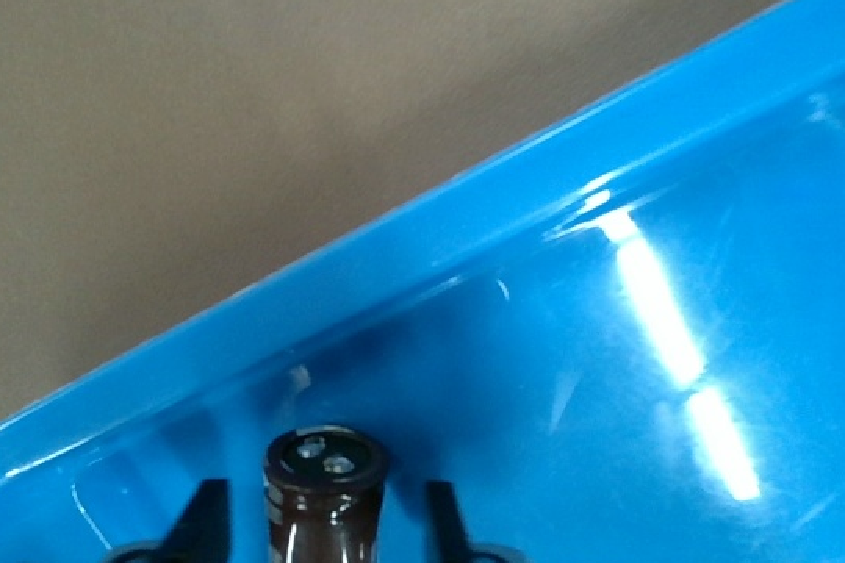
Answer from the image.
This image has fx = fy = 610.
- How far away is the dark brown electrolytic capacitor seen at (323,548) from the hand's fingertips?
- approx. 41mm
